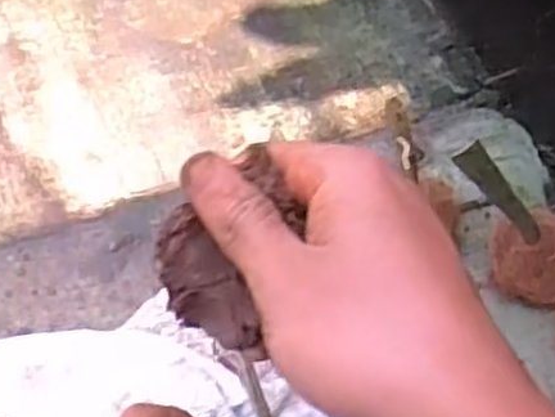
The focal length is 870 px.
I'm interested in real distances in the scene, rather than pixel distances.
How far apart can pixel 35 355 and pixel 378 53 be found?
0.481m

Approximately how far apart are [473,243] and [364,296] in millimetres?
610

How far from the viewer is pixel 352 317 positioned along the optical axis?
0.846ft

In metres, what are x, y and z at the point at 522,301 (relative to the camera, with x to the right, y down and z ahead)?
(0.225, 0.085, 0.782)

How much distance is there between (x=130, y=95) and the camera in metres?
0.935

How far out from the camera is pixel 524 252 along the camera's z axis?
75.8cm

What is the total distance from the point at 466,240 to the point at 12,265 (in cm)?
44.1

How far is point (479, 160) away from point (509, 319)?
0.186m

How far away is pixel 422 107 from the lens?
91.7 cm

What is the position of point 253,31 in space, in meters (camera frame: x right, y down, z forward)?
(-0.024, -0.191, 0.957)

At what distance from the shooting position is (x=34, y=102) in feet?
3.095

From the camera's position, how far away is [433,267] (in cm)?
26.0

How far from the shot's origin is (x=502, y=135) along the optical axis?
0.901 metres

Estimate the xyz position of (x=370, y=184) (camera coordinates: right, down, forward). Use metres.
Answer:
(0.030, -0.007, 0.275)

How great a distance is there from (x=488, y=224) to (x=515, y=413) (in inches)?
24.17

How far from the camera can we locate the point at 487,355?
0.815 feet

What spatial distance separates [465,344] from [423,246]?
34 mm

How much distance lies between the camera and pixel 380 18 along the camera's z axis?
96.5cm
